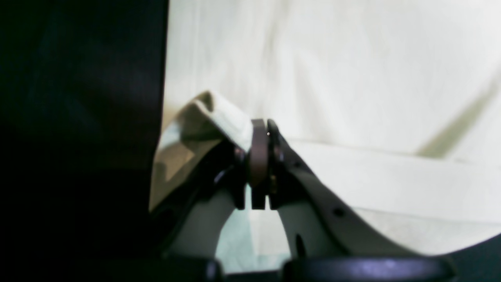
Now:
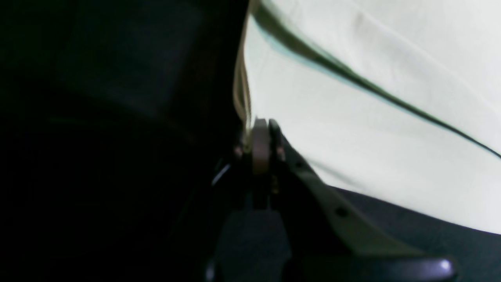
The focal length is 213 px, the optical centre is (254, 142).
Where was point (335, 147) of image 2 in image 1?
out of view
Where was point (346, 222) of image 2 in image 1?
on the gripper
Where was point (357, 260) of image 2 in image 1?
on the gripper
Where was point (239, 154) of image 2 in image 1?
on the gripper
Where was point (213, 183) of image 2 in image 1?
on the gripper
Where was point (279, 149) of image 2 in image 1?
on the gripper
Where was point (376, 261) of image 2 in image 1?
on the gripper
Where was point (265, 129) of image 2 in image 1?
on the gripper
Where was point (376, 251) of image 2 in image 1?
on the gripper
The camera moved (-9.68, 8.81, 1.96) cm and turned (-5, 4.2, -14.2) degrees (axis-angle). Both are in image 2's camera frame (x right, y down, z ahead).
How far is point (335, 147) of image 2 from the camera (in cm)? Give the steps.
In image 1: out of view, so can't triangulate
Depth ~ 14.7 cm
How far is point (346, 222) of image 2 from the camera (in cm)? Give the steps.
In image 1: it moves with the camera, so can't triangulate
Depth ~ 5.8 cm
